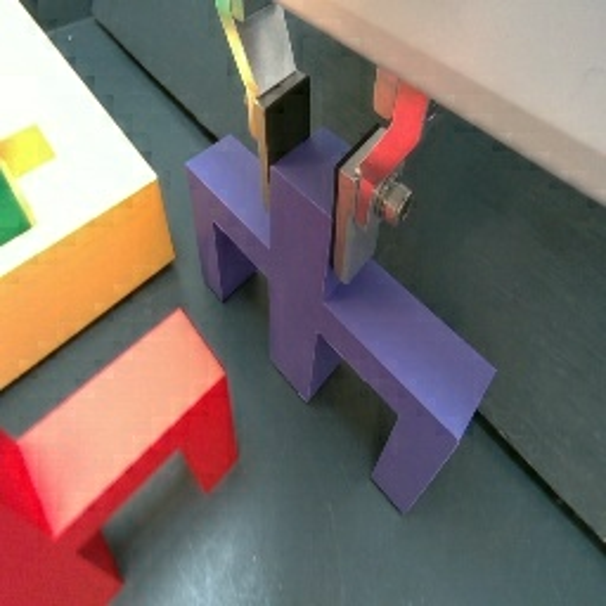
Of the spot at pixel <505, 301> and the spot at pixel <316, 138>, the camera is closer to the spot at pixel <316, 138>.
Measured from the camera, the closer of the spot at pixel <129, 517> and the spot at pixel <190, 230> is the spot at pixel <129, 517>.
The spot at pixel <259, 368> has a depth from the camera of 0.213 m.
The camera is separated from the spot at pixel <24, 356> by 0.195 m.
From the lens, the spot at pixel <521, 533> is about 0.180 m away.
